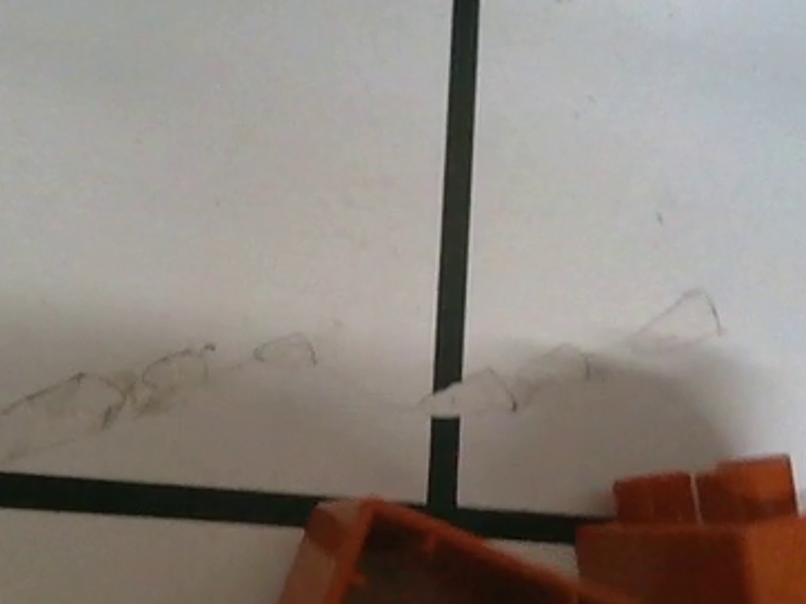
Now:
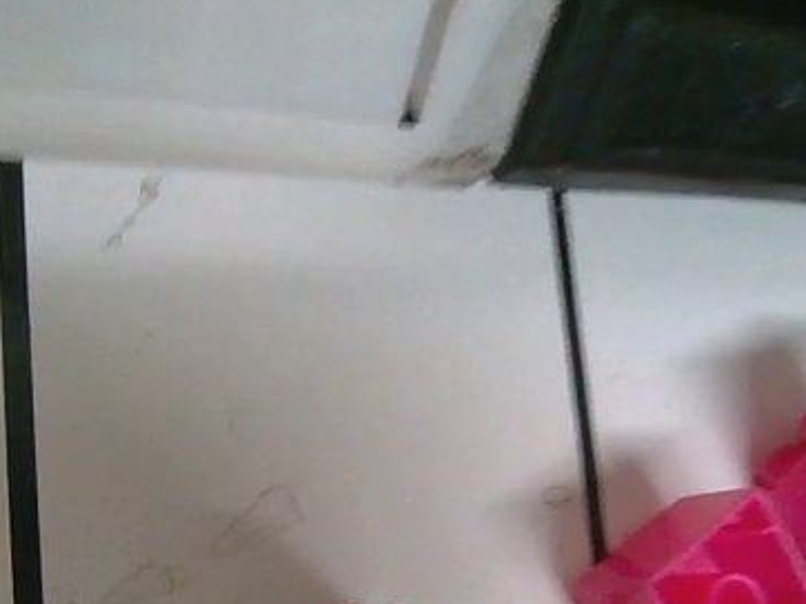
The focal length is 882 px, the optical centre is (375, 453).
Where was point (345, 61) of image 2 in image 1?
out of view
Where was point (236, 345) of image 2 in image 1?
[672, 132]
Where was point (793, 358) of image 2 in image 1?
out of view
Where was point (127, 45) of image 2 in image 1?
out of view
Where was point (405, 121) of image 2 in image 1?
out of view
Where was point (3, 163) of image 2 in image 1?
out of view
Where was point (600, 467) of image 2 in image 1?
out of view
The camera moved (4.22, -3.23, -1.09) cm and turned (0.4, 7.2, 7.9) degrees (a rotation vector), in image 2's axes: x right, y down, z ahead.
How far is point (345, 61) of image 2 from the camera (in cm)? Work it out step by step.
In image 1: out of view, so can't triangulate
Depth ≈ 11.2 cm
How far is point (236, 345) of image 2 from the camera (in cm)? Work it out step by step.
In image 1: (672, 132)
Lens distortion: small
Corrected for the turn = (672, 132) rotated by (-0.4, -7.2, -7.9) degrees = (508, 119)
Disparity in x = 508 − 236 = 272 px
Pixels from centre = 508 − 375 = 133 px
Depth = (focal length × move right − pixels from centre × move ahead) / disparity = (882 × 4.22 − 133 × (-1.09)) / 272 = (3722.04 − (-144.97)) / 272 = 3867.01 / 272 = 14.2 cm
